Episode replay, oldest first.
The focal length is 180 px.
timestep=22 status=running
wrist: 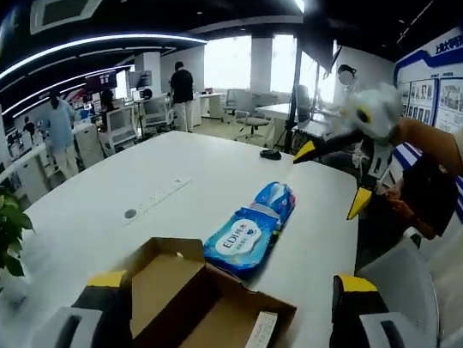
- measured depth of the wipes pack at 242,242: 0.34m.
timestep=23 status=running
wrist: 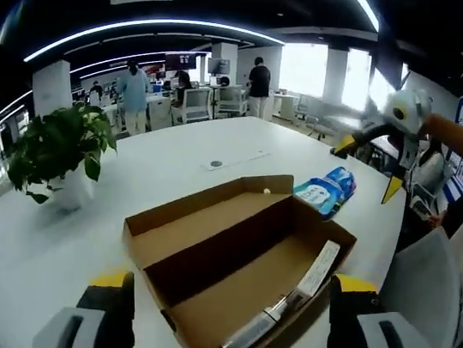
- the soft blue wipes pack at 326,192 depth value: 0.42m.
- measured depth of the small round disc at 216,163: 0.62m.
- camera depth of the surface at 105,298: 0.06m.
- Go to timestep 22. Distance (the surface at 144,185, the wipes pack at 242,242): 0.44m.
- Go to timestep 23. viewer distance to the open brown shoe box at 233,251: 0.28m.
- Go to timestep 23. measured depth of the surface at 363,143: 0.23m.
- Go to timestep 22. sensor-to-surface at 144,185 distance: 0.61m.
